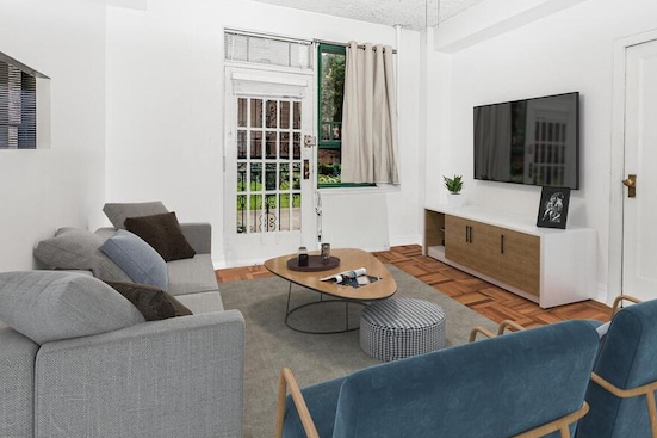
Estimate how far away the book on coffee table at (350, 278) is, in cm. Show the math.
Edges: (320, 280), (380, 278)
Actual size: about 38.4 cm
Size in pixels = sqrt((380 - 320)^2 + (280 - 278)^2) = 60 px
Focal length: about 420 px
Distance from the camera = focal length * actual size / size in pixels = 420 * 38.4 / 60 = 268.8 cm
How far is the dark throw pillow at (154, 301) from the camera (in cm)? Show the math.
Edges: (105, 282), (192, 313)
Actual size: about 33.4 cm
Size in pixels = sqrt((192 - 105)^2 + (313 - 282)^2) = 92 px
Distance from the camera = focal length * actual size / size in pixels = 420 * 33.4 / 92 = 152.5 cm
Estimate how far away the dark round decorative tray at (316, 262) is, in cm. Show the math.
Edges: (286, 263), (340, 263)
Actual size: about 37.9 cm
Size in pixels = 340 - 286 = 54 px
Distance from the camera = focal length * actual size / size in pixels = 420 * 37.9 / 54 = 294.8 cm
